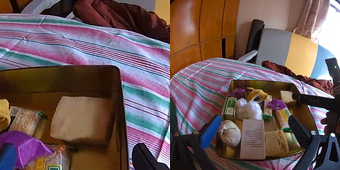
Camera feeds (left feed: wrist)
required jaw opening for the tan sponge at pixel (x=82, y=119) (m) = 0.072
proximity winner the purple wrapper at pixel (x=20, y=145) vs the tan sponge at pixel (x=82, y=119) = purple wrapper
